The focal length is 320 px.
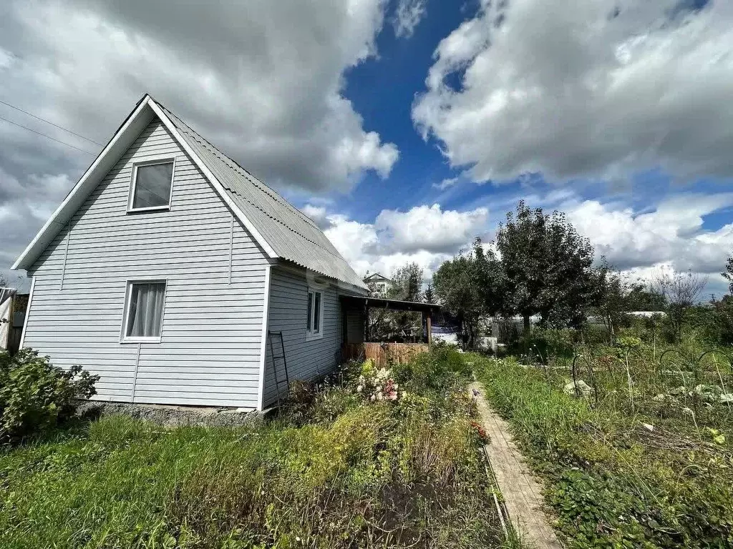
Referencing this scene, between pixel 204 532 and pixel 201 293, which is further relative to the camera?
pixel 201 293

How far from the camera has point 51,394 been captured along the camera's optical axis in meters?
5.82

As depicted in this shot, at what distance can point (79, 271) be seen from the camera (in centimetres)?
801

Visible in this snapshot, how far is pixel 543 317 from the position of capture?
13508 millimetres

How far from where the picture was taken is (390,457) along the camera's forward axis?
4672 millimetres

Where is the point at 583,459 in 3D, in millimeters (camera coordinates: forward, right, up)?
(4172, 2872, -2446)

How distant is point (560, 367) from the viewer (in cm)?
1078

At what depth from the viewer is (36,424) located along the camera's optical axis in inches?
223

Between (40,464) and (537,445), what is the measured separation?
7512 millimetres

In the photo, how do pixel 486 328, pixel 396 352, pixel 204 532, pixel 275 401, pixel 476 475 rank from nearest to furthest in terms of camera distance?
pixel 204 532, pixel 476 475, pixel 275 401, pixel 396 352, pixel 486 328

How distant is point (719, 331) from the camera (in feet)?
44.5

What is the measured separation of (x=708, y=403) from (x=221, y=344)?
9.72 m

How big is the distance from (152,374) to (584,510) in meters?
8.05

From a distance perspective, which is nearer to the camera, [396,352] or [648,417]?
[648,417]

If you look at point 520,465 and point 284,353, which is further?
point 284,353

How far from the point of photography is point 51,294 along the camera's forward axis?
8094mm

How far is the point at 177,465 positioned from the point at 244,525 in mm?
1557

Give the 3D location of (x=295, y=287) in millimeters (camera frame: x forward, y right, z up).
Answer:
(8508, -1920, -357)

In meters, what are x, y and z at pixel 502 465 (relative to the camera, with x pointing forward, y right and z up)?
(4.64, 2.01, -2.82)

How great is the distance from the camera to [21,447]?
5.18 m

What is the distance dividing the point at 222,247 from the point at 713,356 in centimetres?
1569

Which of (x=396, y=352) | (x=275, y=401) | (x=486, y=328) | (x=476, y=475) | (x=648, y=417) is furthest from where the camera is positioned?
(x=486, y=328)

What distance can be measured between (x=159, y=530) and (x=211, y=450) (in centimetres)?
167
